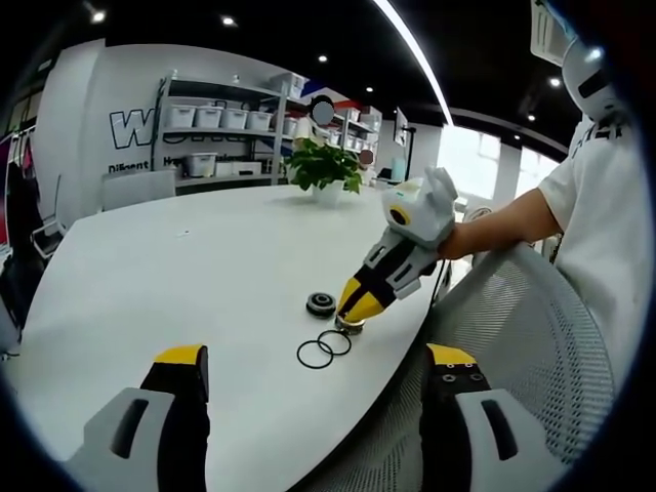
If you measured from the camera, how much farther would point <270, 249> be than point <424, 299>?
Point <270, 249> is 11.7 cm farther back.
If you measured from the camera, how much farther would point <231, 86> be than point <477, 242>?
Point <231, 86> is 145.2 cm farther back.
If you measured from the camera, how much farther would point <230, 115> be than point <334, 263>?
Point <230, 115> is 137.2 cm farther back.
